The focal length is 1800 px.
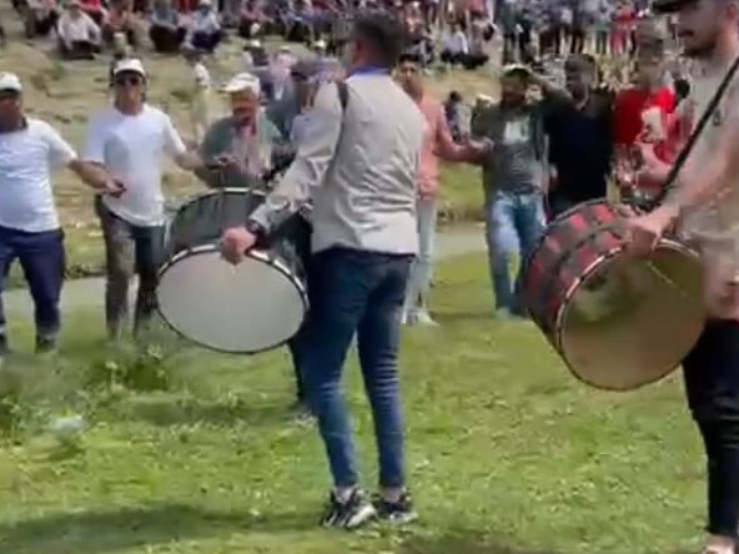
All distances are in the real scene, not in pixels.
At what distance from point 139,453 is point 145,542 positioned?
1644 mm

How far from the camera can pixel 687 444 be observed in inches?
314

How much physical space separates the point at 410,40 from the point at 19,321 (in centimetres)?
671

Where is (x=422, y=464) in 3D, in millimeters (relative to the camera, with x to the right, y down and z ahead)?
(229, 810, 7789)

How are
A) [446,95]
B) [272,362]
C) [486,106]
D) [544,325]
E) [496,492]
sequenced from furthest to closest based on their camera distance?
[446,95], [486,106], [272,362], [496,492], [544,325]

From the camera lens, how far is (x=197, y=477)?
25.5 feet

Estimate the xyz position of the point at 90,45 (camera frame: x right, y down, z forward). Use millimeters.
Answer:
(-4200, -3491, 27394)

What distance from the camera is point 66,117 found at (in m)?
23.5

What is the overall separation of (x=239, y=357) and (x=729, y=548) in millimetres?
5342

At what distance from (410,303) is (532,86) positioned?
1694mm

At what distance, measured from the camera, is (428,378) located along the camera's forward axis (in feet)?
32.8

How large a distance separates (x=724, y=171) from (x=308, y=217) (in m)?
1.68

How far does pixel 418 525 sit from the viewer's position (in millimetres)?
6642

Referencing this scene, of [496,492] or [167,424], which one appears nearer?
[496,492]

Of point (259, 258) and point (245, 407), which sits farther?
point (245, 407)

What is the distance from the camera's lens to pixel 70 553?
655 cm

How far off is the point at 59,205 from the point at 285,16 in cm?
1259

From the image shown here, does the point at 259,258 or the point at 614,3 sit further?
the point at 614,3

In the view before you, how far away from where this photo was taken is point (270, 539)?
6557 mm

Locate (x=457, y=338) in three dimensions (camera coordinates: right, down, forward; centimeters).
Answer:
(56, 40, 1155)

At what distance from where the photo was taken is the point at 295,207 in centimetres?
629

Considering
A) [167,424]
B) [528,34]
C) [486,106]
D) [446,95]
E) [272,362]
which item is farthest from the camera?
[528,34]

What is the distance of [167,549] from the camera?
649 cm
